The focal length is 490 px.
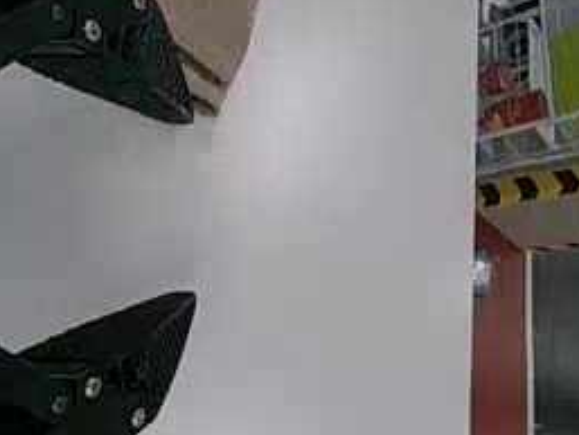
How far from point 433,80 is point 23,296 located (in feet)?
1.47

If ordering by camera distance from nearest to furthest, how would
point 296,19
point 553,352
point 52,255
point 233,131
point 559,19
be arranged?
point 52,255 → point 233,131 → point 296,19 → point 559,19 → point 553,352

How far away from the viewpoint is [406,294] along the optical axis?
0.43m

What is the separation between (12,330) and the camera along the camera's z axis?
221 millimetres

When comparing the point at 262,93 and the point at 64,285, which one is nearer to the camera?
the point at 64,285

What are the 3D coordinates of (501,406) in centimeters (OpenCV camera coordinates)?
(109.3, 98.5, 240.6)

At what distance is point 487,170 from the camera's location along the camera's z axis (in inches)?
69.02

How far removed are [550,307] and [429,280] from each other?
3132 millimetres

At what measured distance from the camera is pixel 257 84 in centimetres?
33.8

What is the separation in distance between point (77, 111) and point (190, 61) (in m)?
0.07

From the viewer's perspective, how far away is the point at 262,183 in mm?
327

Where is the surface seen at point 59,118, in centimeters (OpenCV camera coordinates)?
(-10.5, -4.6, 24.6)

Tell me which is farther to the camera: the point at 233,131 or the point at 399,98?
the point at 399,98

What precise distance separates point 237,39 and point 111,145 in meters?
0.11

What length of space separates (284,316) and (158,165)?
124mm

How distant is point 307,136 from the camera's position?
0.36 metres

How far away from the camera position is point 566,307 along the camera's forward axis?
3343mm

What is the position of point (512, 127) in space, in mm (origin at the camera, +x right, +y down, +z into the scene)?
(726, -295, 1497)

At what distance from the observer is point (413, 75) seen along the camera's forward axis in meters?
0.49

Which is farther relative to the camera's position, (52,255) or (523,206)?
(523,206)

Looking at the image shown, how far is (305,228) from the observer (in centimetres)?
35.0

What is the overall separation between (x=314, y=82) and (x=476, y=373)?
2.28 m

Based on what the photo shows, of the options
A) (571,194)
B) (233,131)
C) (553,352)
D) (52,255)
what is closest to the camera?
(52,255)
